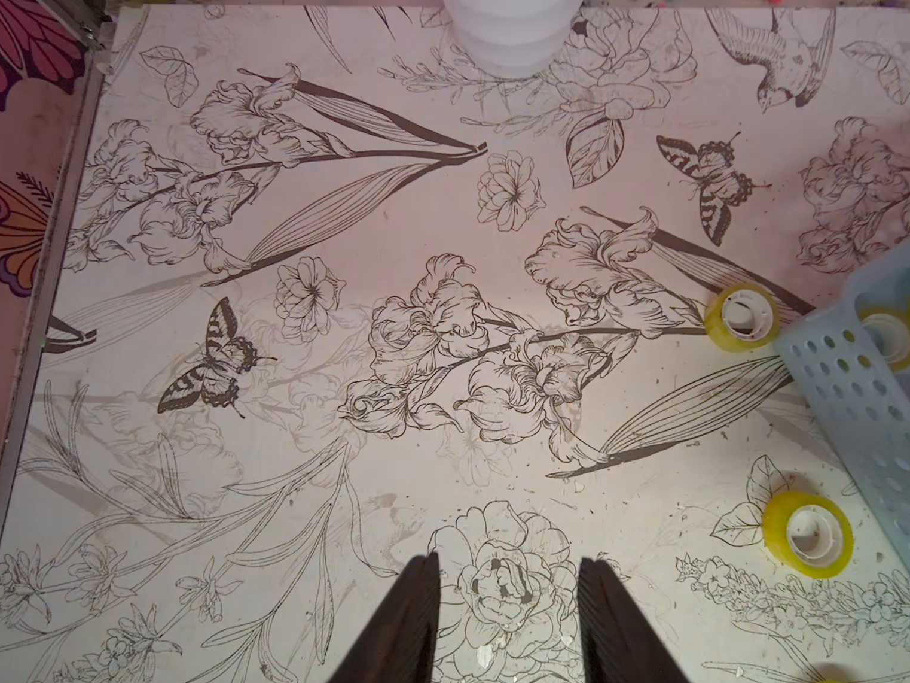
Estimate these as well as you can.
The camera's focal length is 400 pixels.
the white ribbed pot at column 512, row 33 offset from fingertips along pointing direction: 294 mm.
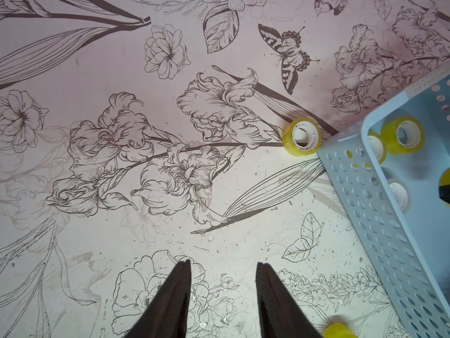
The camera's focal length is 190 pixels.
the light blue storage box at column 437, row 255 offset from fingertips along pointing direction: 125 mm.
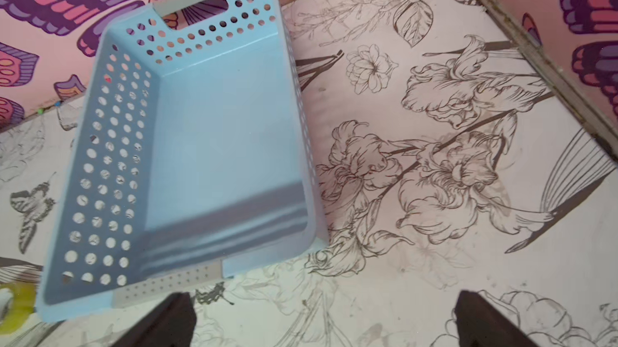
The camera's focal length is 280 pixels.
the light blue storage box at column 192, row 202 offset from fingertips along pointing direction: 180 mm.
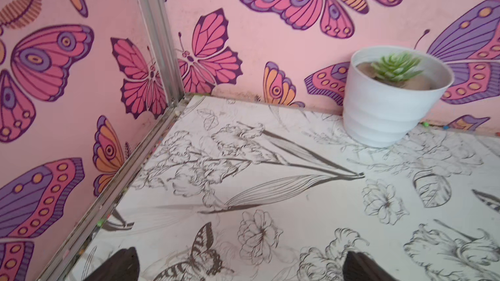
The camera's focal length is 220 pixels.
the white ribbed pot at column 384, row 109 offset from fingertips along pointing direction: 229 mm.
